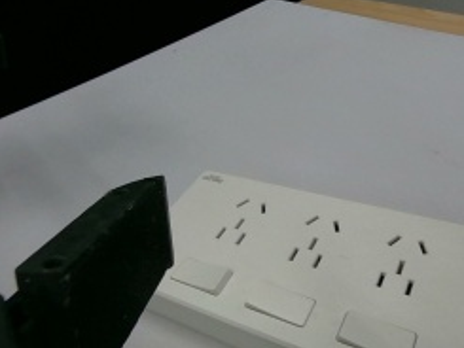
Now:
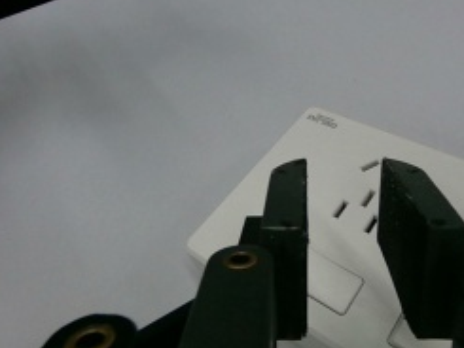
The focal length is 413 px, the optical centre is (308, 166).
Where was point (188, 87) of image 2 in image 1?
[120, 171]
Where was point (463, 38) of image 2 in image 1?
[325, 113]
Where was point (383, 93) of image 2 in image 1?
[266, 157]
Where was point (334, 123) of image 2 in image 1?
[221, 180]
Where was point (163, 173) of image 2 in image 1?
hidden
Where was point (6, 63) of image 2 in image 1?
out of view
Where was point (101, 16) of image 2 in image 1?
[48, 124]
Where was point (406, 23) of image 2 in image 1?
[286, 106]
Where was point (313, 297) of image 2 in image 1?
[195, 287]
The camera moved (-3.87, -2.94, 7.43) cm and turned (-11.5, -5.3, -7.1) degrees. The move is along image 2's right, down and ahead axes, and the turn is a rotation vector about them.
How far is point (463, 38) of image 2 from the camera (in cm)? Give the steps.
In image 1: (325, 113)
Lens distortion: small
With the camera's turn undone = (325, 113) rotated by (11.5, 5.3, 7.1) degrees = (377, 30)
Shift in x = 377 - 463 = -86 px
Pixels from centre = 377 - 308 = 69 px
Depth = (focal length · move right - pixels from centre · move ahead) / shift = (413 · (-3.87) - 69 · 7.43) / (-86) = (-1598.31 - 512.67) / (-86) = -2110.98 / (-86) = 24.5 cm
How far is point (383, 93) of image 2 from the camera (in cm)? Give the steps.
In image 1: (266, 157)
Lens distortion: small
With the camera's turn undone = (266, 157) rotated by (11.5, 5.3, 7.1) degrees = (310, 70)
Shift in x = 310 - 383 = -73 px
Pixels from centre = 310 - 308 = 2 px
Depth = (focal length · move right - pixels from centre · move ahead) / shift = (413 · (-3.87) - 2 · 7.43) / (-73) = (-1598.31 - 14.86) / (-73) = -1613.17 / (-73) = 22.1 cm
